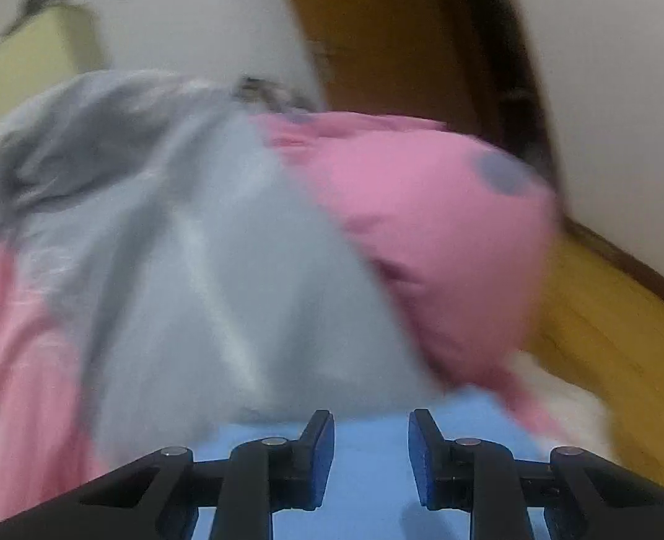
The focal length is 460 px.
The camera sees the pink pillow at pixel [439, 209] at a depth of 11.3 in.
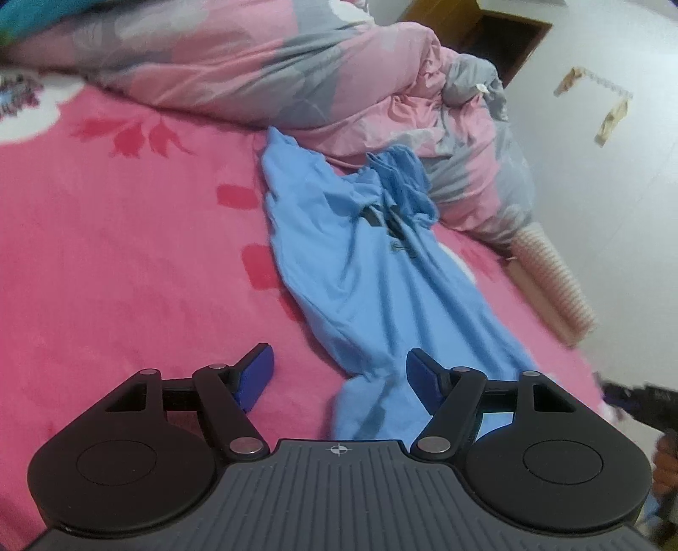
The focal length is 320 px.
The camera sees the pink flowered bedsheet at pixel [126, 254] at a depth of 5.7 in.
